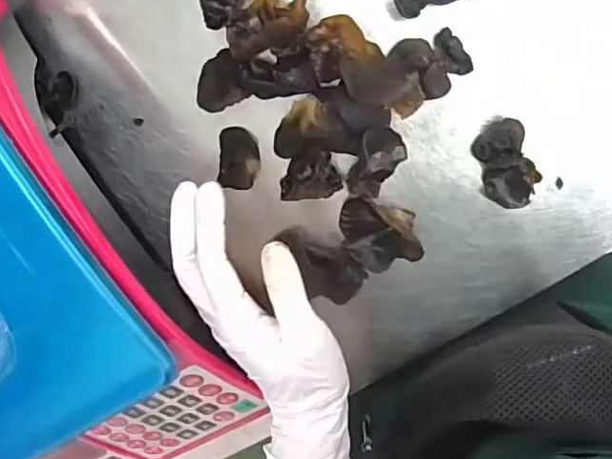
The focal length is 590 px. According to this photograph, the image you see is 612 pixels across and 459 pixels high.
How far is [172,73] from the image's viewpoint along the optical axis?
1.134 feet

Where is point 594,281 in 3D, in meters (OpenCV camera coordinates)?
(0.254, 0.044, 0.472)

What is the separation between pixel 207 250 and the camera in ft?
1.035

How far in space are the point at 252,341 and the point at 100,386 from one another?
0.093 m

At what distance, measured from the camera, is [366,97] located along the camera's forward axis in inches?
12.57

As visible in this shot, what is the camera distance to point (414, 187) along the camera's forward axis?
0.360 meters

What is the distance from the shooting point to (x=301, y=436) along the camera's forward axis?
1.082 feet

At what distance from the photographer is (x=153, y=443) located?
397mm

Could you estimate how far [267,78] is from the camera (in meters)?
0.334

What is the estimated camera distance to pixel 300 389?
317mm

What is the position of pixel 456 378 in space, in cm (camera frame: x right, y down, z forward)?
(9.3, 9.3, 35.0)

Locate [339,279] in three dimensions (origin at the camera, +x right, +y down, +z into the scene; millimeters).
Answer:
(22, 33, 385)

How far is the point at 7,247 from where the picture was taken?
0.281 meters
